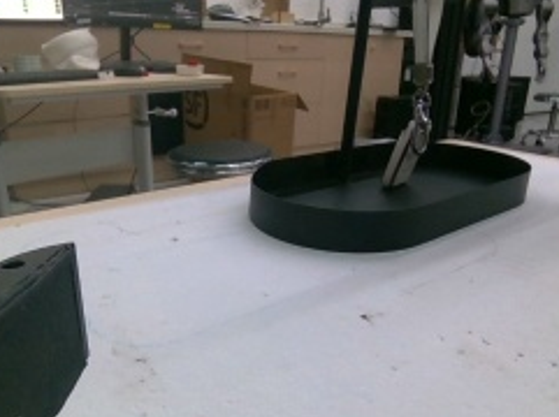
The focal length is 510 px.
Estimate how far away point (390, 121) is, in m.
3.025
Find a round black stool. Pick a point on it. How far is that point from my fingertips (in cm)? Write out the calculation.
Where the fingertips would meet: pixel (316, 272), depth ≈ 11.4 cm
Round black stool: pixel (223, 158), depth ≈ 140.3 cm
Ahead = object depth − fingertip depth = 140.3 − 11.4 = 128.9 cm
Right of the fingertips ≈ -15.0 cm
Down from the fingertips ≈ -23.1 cm
Total distance = √(ahead² + right² + down²) = √(128.9² + (-15.0)² + (-23.1)²) = 131.8 cm
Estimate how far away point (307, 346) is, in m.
0.239
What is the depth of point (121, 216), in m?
0.398
